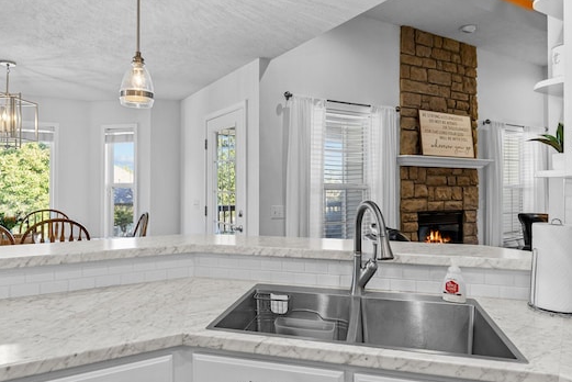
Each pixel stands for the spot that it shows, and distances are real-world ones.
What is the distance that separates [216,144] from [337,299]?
10.3 feet

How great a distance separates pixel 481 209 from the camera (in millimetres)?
5370

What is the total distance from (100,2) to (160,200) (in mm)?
3395

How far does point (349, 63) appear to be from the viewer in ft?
14.0

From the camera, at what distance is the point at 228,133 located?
4186 millimetres

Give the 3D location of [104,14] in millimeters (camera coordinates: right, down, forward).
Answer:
(-1147, -1115, 2577)

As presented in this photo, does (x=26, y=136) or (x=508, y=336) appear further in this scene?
(x=26, y=136)

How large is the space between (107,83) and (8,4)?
2.13 metres

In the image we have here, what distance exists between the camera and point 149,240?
6.61 ft

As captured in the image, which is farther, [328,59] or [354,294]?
[328,59]

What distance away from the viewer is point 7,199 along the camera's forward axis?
17.1 ft

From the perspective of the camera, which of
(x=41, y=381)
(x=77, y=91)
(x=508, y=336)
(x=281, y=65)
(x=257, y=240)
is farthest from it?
(x=77, y=91)

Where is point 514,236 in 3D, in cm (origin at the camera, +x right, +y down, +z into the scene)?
(297, 59, 573)

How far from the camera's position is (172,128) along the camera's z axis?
5.55 m

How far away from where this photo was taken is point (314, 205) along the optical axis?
388cm

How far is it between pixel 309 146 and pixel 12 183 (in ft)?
13.1

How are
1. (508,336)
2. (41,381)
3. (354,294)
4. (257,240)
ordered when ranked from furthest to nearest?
(257,240)
(354,294)
(508,336)
(41,381)

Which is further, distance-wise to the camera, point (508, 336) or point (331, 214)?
point (331, 214)

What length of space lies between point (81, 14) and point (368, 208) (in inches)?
86.4

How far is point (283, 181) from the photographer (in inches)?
149

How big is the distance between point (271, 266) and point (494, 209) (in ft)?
14.3

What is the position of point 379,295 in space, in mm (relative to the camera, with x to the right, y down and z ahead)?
(353, 399, 1652)

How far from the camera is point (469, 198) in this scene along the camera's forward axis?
5.20 meters
